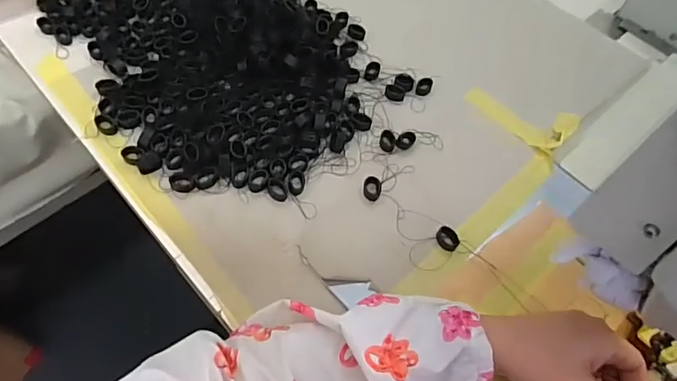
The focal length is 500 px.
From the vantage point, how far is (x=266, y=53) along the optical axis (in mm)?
483

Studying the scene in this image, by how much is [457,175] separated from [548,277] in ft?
0.384

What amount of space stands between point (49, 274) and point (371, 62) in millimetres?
1129

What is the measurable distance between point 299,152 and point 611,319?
293 millimetres

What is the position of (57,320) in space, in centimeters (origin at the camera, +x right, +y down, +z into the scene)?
(-72.7, 33.6, 128.6)

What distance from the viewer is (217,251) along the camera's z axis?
0.405 metres

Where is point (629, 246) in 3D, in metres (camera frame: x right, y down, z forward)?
(0.164, 0.032, 0.279)

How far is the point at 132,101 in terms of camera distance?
18.05 inches

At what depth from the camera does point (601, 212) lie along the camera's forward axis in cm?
27.9

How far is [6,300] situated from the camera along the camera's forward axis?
1212mm

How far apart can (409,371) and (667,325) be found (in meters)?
0.153

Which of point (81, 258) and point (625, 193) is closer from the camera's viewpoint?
point (625, 193)

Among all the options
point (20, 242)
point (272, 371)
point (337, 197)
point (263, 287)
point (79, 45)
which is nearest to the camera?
point (272, 371)

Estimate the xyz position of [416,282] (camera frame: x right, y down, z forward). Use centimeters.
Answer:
(6.3, 7.4, 39.9)

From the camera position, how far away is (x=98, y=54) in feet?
1.623

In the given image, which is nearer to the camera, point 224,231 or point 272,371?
point 272,371

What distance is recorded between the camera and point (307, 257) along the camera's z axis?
40.4 cm

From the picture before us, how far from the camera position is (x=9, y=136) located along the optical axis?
1.835 ft

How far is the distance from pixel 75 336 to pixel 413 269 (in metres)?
1.220

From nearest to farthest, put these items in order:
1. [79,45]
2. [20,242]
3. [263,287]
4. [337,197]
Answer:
[263,287], [337,197], [79,45], [20,242]

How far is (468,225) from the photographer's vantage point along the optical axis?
424mm

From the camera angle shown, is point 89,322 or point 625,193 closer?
point 625,193

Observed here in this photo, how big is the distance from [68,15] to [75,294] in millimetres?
1002
